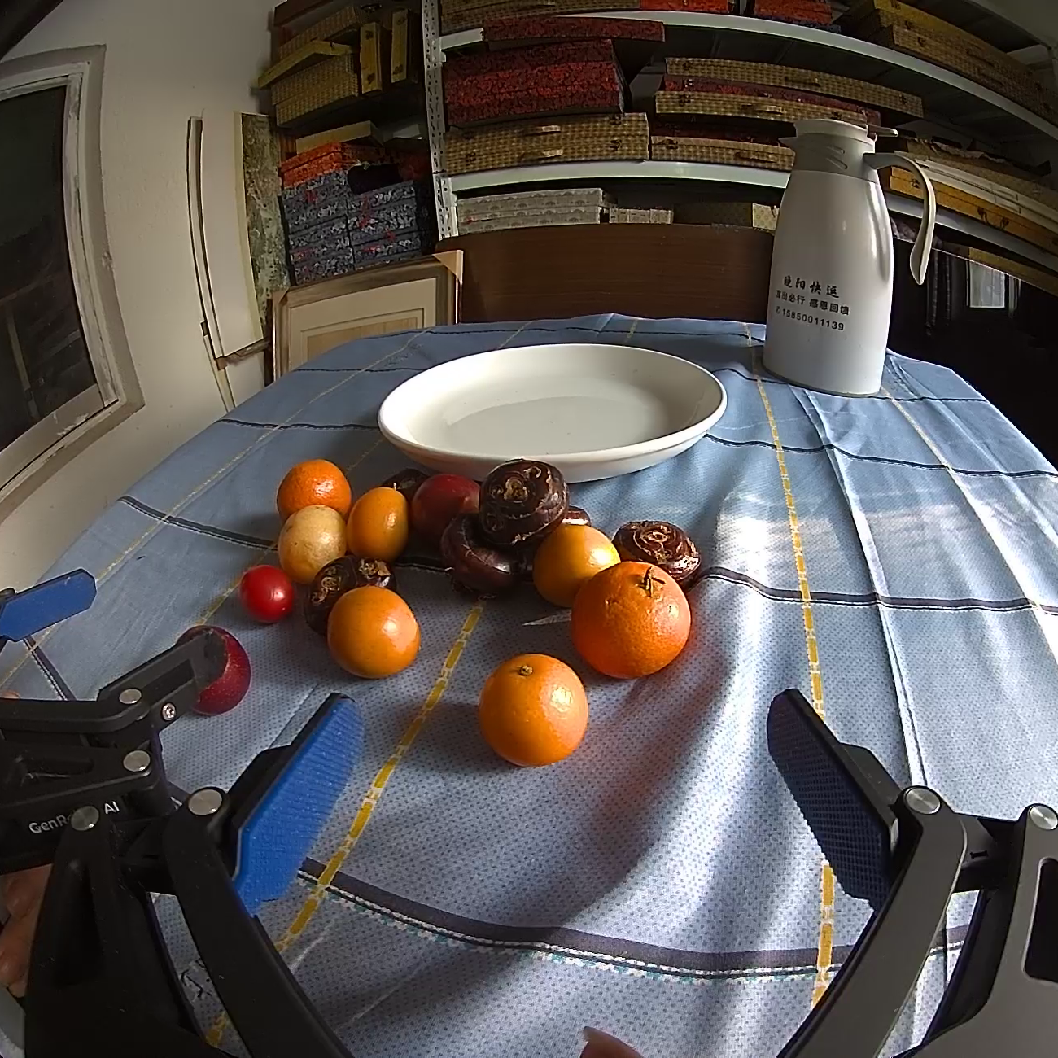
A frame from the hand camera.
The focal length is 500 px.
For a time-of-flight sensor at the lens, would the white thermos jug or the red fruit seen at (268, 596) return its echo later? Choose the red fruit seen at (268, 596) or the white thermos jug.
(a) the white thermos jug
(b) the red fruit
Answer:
(a)
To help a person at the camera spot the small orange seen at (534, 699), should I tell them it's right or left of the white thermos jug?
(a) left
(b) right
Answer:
(a)
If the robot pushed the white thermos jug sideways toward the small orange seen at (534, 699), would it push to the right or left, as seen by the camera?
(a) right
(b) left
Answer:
(b)
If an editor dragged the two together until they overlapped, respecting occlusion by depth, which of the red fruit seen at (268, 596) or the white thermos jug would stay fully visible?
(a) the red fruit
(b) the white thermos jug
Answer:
(a)
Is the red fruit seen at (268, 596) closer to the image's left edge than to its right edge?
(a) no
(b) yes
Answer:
(b)
